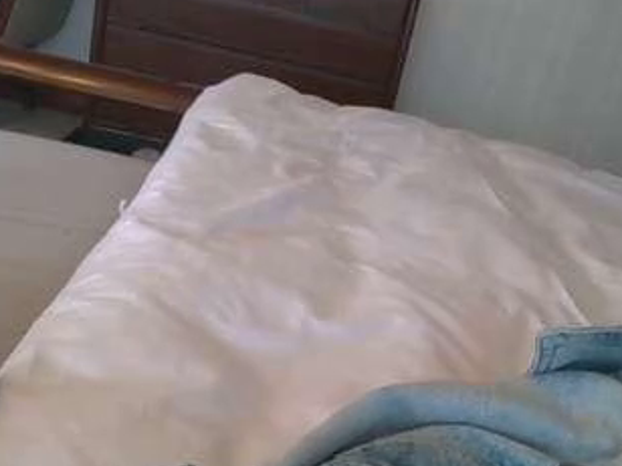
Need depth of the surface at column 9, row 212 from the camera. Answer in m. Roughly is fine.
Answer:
About 1.16m from the camera.
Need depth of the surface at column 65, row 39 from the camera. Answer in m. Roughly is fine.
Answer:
About 3.37m from the camera.
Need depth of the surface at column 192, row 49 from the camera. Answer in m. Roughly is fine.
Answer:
About 3.01m from the camera.
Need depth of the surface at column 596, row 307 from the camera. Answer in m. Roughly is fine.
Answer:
About 0.81m from the camera.
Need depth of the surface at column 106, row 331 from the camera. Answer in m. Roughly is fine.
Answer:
About 0.53m from the camera.
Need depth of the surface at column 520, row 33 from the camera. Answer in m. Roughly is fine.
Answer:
About 3.48m from the camera.
